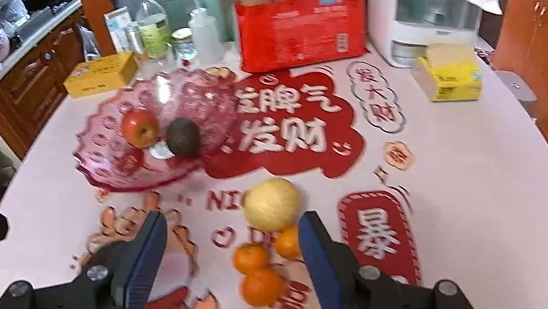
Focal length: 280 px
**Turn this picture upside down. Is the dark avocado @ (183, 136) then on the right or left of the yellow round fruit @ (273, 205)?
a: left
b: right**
b

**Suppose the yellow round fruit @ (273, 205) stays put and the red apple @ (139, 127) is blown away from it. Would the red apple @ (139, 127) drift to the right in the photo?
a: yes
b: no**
b

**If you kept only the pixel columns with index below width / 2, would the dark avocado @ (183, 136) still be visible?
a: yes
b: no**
a

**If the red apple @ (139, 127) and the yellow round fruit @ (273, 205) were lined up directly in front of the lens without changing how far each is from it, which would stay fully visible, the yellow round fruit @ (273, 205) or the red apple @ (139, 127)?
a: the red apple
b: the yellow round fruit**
b

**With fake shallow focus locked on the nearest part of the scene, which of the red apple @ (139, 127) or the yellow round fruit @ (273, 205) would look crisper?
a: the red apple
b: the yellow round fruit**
b

